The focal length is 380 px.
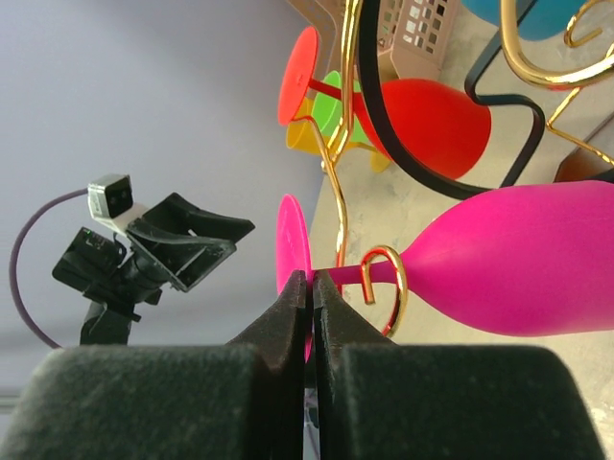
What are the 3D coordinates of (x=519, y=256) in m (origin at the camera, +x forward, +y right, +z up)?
(0.159, 0.088, -0.009)

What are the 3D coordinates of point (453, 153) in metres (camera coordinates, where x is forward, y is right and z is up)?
(0.316, 0.118, 0.068)

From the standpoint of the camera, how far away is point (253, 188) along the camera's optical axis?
0.869 metres

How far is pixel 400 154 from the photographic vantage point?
241 mm

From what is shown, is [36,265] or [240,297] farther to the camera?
[240,297]

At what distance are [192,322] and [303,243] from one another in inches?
31.50

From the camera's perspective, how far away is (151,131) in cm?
76.9

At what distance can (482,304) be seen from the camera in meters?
0.165

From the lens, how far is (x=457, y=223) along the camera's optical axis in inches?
6.93

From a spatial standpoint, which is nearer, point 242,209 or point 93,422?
point 93,422

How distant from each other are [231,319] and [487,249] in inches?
32.17

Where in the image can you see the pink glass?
(518,260)

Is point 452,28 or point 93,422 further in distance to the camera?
point 452,28

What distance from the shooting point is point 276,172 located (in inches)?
34.73

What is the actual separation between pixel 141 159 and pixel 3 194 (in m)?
0.250

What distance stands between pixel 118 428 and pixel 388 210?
60.4 cm

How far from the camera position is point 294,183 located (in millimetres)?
902

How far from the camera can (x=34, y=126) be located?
693 mm
